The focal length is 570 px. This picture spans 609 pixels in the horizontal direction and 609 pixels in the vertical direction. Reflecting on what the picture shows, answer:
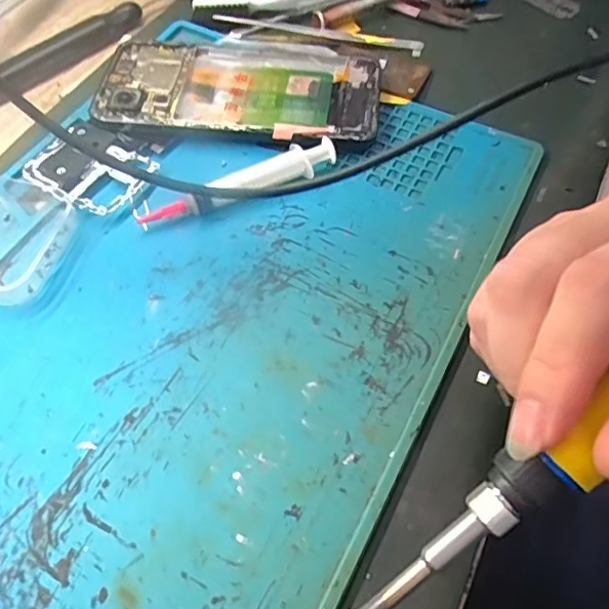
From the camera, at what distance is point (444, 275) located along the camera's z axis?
0.270 metres

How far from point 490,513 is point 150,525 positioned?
0.126 metres

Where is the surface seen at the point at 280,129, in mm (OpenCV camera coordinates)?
(-13, -93, 305)

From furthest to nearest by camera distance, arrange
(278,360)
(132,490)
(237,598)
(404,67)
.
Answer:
(404,67), (278,360), (132,490), (237,598)

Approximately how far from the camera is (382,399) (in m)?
0.238

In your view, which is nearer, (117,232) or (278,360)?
(278,360)

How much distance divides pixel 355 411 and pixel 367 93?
18.9 centimetres

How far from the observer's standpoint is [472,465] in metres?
0.228

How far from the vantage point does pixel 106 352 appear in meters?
0.252

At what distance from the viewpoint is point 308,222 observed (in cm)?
28.8

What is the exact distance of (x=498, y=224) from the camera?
0.933 feet

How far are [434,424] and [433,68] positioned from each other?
242 mm

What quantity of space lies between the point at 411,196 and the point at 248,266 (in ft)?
0.310

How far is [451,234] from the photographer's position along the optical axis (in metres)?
0.282

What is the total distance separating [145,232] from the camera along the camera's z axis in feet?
0.941

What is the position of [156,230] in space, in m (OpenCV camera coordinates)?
(-0.074, -0.037, 0.287)

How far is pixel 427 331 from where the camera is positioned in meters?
0.254

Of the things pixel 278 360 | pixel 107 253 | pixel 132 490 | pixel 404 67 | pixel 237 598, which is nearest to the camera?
pixel 237 598

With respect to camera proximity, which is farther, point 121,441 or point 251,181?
point 251,181

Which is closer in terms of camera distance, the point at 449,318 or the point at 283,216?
the point at 449,318

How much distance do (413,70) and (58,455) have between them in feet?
0.950

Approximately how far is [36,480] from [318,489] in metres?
0.110

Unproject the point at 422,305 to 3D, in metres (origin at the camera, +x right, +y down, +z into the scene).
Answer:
(0.054, 0.000, 0.262)
